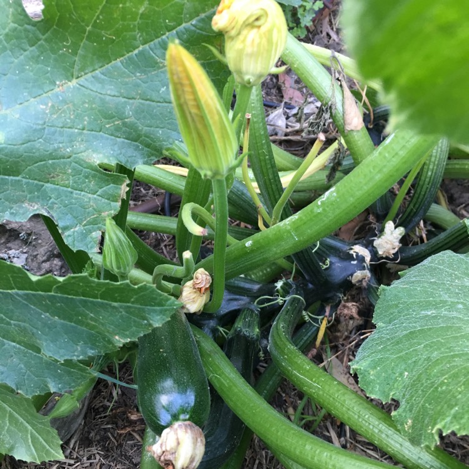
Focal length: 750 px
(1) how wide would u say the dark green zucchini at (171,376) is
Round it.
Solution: Somewhere near 5 cm.
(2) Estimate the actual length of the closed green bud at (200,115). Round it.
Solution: Estimated 8 cm.
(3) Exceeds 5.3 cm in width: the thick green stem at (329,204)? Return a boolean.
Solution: False
